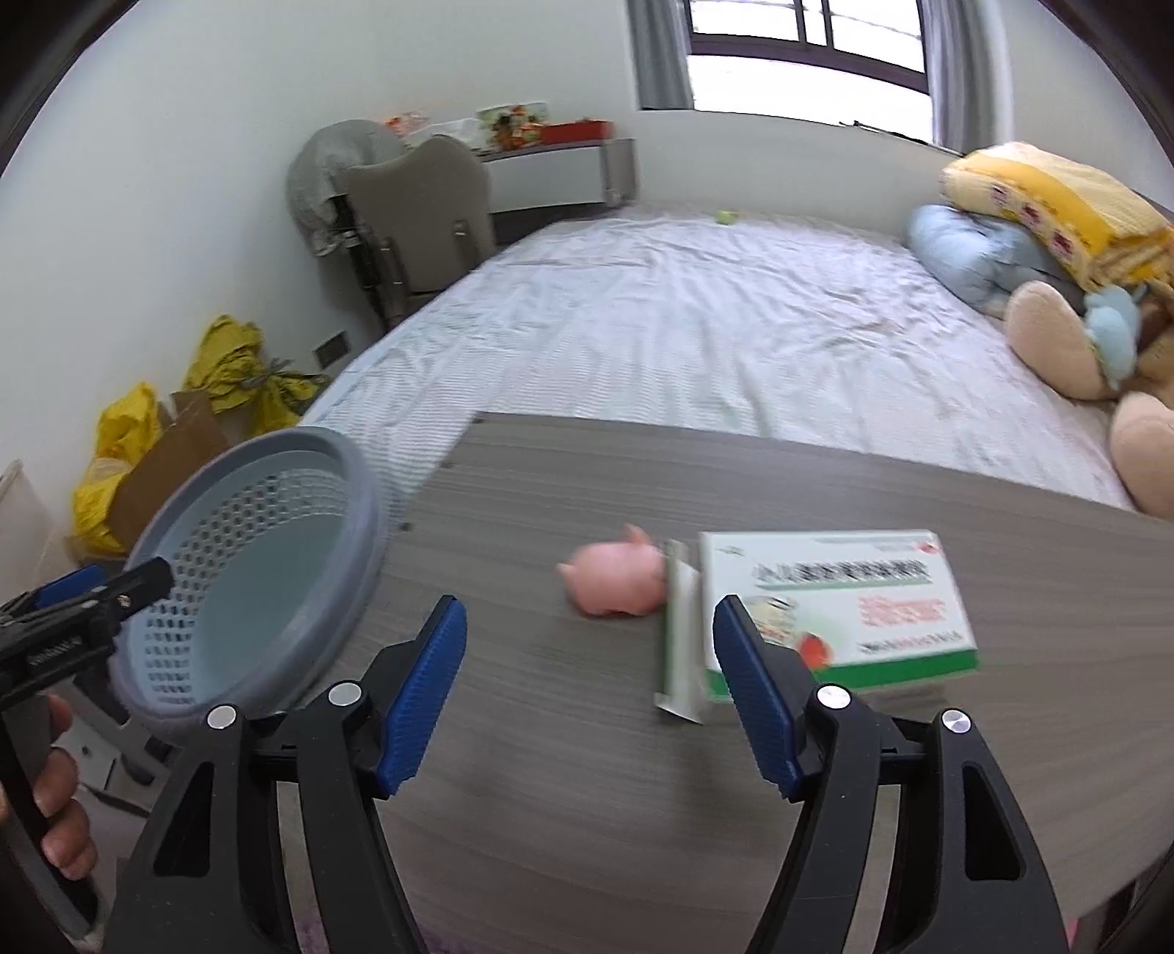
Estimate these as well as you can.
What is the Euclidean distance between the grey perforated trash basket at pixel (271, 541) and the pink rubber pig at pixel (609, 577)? 362 mm.
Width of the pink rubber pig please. 45 mm.
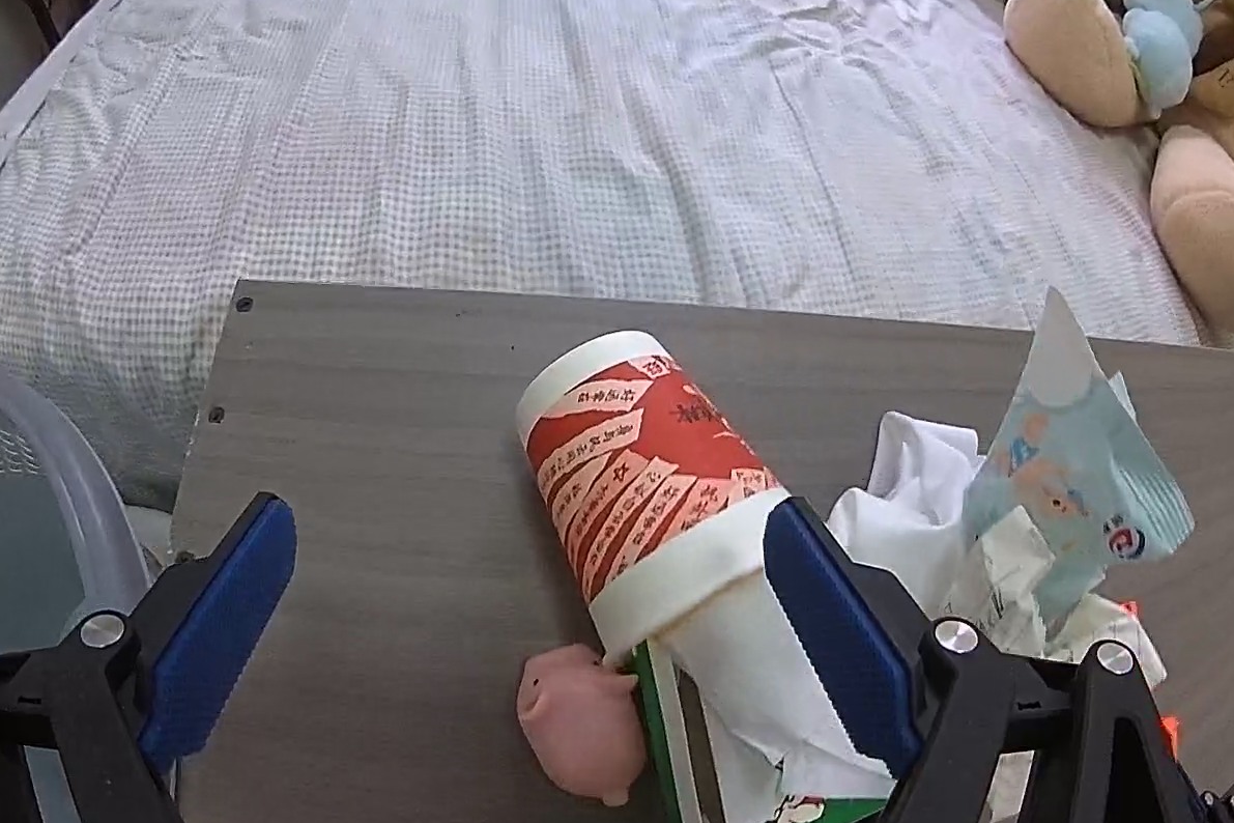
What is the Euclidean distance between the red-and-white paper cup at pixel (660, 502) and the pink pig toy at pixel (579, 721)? 67 mm.
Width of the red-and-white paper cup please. 55 mm.
